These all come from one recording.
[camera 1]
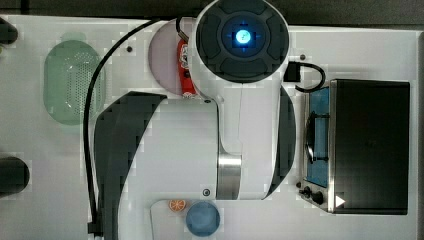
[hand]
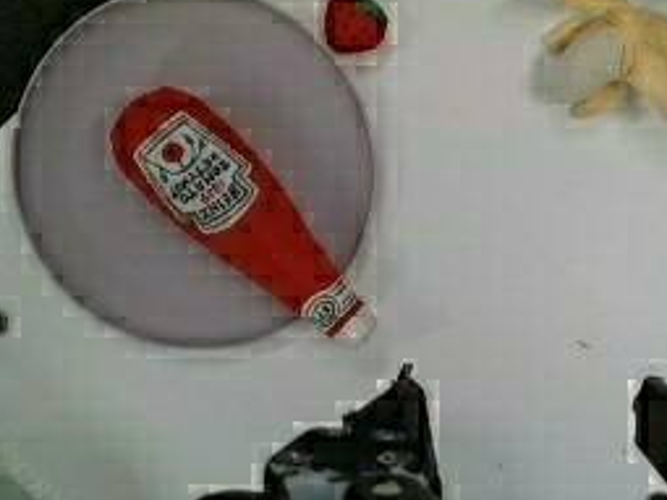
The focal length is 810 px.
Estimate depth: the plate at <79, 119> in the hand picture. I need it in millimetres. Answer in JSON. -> {"result_mm": 526}
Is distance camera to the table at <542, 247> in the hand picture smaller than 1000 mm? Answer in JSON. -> {"result": true}
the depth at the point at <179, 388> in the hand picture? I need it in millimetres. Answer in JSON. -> {"result_mm": 566}
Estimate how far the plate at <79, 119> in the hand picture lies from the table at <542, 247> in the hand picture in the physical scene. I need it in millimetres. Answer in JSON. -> {"result_mm": 321}
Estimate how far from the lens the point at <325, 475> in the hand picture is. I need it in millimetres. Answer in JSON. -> {"result_mm": 117}
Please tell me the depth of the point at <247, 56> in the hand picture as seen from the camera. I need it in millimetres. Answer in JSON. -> {"result_mm": 536}
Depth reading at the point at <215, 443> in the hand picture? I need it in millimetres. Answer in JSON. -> {"result_mm": 566}
